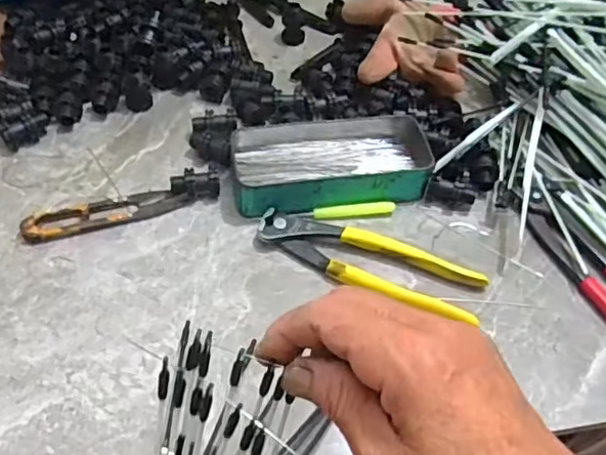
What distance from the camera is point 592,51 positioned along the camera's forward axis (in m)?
0.526

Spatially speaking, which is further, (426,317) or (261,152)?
(261,152)

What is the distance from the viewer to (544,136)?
554 millimetres

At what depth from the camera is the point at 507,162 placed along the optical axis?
1.699 ft

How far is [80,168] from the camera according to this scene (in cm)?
50.1

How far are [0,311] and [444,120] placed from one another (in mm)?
374

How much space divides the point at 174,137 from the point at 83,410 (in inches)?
9.72

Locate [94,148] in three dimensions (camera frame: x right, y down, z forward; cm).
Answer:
(-17.5, -6.7, 51.9)

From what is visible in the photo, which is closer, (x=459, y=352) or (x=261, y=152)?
(x=459, y=352)

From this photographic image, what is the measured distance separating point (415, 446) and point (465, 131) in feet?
1.178

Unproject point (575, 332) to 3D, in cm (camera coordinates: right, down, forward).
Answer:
(18.9, 7.3, 42.8)

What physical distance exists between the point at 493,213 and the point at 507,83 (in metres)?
0.137

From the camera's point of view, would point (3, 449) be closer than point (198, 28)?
Yes

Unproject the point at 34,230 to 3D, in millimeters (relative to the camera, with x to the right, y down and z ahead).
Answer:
(-195, 2, 448)

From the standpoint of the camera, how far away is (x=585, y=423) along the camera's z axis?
389mm

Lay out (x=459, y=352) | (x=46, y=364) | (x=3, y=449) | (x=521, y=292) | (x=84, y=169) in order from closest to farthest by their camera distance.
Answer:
(x=459, y=352), (x=3, y=449), (x=46, y=364), (x=521, y=292), (x=84, y=169)

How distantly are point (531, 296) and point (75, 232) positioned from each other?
0.337 m

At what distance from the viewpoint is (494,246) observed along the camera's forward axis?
1.557ft

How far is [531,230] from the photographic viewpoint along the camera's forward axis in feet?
1.580

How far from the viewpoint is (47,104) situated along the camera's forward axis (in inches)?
20.45

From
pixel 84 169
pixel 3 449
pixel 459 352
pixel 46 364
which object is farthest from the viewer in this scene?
pixel 84 169

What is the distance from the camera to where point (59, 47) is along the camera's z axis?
0.547 metres

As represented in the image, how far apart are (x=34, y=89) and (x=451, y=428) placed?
0.469 m
